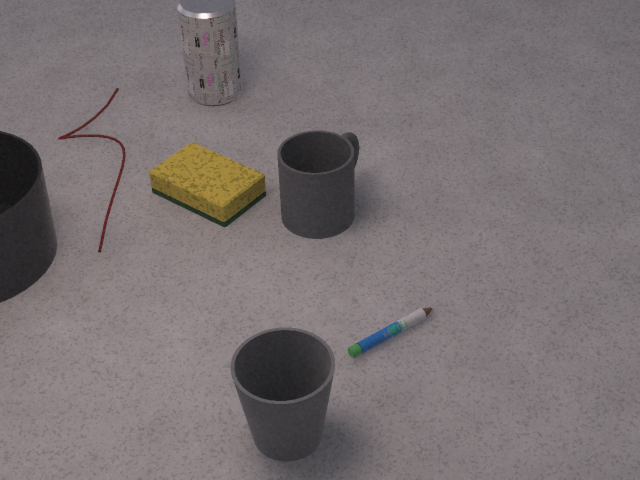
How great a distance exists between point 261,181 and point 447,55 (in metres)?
0.365

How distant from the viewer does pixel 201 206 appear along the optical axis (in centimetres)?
109.8

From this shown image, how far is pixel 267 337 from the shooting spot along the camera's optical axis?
0.860m

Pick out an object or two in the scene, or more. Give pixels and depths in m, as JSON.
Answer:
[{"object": "pen", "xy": [388, 332], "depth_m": 0.958}, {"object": "can", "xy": [210, 50], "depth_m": 1.218}]

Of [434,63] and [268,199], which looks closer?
[268,199]

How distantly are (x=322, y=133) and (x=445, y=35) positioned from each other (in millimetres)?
380

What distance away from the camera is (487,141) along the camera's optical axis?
47.24 inches

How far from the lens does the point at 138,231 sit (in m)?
1.093

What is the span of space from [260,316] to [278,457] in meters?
0.171

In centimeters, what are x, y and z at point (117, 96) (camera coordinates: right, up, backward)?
(-24.5, 17.4, -129.4)

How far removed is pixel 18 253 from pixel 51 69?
41.8 cm

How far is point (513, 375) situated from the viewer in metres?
0.927

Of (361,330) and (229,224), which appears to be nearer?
(361,330)

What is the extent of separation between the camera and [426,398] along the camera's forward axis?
2.982 feet

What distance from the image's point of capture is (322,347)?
84.8 cm

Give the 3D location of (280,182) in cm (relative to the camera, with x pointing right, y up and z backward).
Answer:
(-3.9, 5.7, -106.3)

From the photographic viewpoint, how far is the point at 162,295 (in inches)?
40.06

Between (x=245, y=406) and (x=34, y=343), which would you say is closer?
(x=245, y=406)
